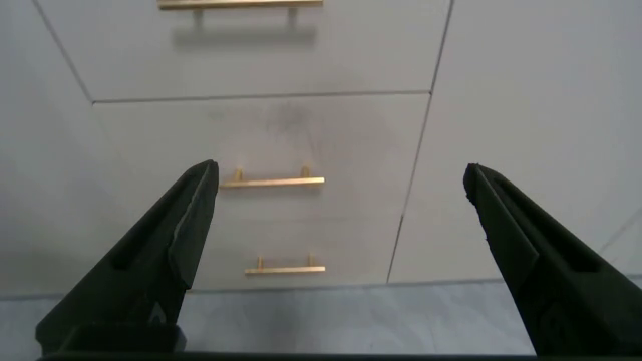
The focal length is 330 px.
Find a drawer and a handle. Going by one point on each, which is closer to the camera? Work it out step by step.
Drawer: pixel (357, 45), depth ≈ 36.8 cm
Handle: pixel (311, 269), depth ≈ 66.7 cm
Compare the depths: 36.8 < 66.7
Closer to the camera: drawer
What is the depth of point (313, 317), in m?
0.760
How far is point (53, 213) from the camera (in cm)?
54.6
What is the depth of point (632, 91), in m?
0.436
